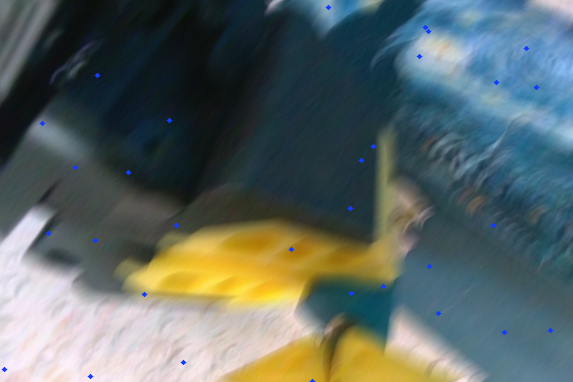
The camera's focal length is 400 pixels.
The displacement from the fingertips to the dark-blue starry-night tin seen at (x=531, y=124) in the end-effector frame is 6.5cm to the right, 3.9cm up and 6.2cm forward.
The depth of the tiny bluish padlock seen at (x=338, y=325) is 10.1cm.
